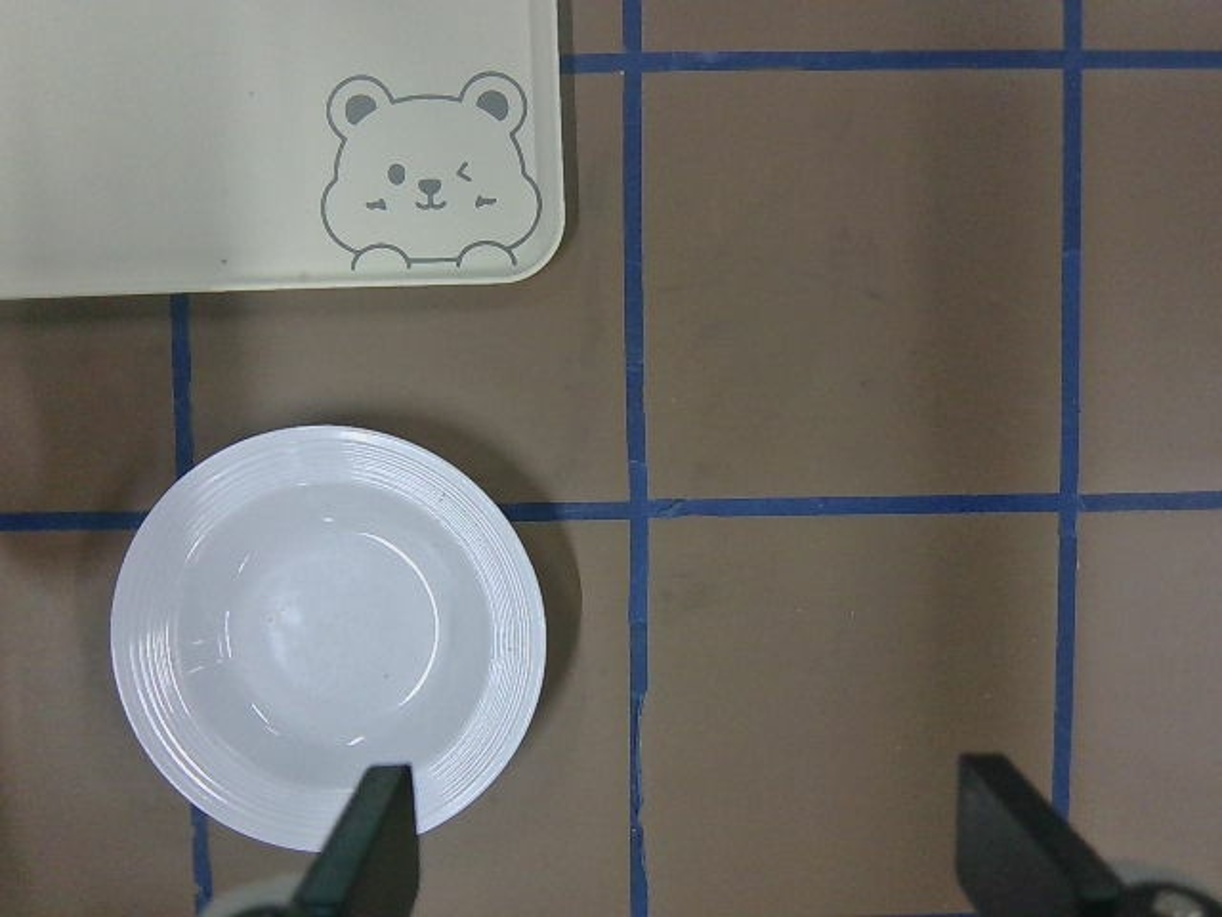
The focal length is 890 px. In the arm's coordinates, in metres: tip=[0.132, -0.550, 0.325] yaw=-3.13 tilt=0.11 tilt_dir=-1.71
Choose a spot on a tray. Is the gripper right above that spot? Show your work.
Tray: at (191, 153)
Spot straight below the gripper: (629, 564)
Error right in the image ≈ -0.226 m
Error up in the image ≈ 0.225 m
Image right, in the arm's axes = (cos(yaw), sin(yaw)) = (cos(-3.13), sin(-3.13)) = (-1.000, -0.012)
Image up, in the arm's axes = (-sin(yaw), cos(yaw)) = (0.012, -1.000)
Move = error right × image right + error up × image up = -0.226 × (-1.000, -0.012) + 0.225 × (0.012, -1.000) = (0.229, -0.222) m
New position = tip + move = (0.132, -0.550) + (0.229, -0.222) = (0.361, -0.772) m
Distance to move = √(0.229² + (-0.222)²) = 0.319 m
Lined up (within 0.02 m)? 0.319 ≥ 0.02, so no
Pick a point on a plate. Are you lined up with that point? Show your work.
Plate: at (329, 660)
Spot straight below the gripper: (629, 564)
Error right in the image ≈ -0.165 m
Error up in the image ≈ -0.048 m
Image right, in the arm's axes = (cos(yaw), sin(yaw)) = (cos(-3.13), sin(-3.13)) = (-1.000, -0.012)
Image up, in the arm's axes = (-sin(yaw), cos(yaw)) = (0.012, -1.000)
Move = error right × image right + error up × image up = -0.165 × (-1.000, -0.012) + (-0.048) × (0.012, -1.000) = (0.164, 0.050) m
New position = tip + move = (0.132, -0.550) + (0.164, 0.050) = (0.296, -0.500) m
Distance to move = √(0.164² + 0.050²) = 0.171 m
Lined up (within 0.02 m)? 0.171 ≥ 0.02, so no
